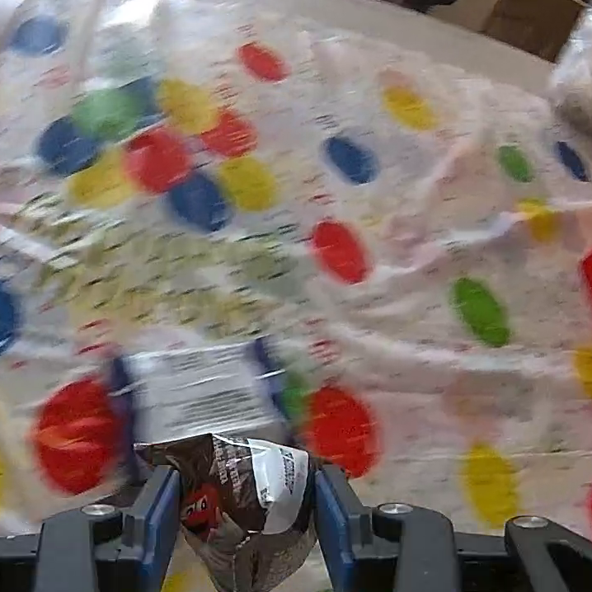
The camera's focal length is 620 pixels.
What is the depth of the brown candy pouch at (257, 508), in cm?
15.1
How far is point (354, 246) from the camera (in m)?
0.376
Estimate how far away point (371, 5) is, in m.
0.575
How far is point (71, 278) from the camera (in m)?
0.306
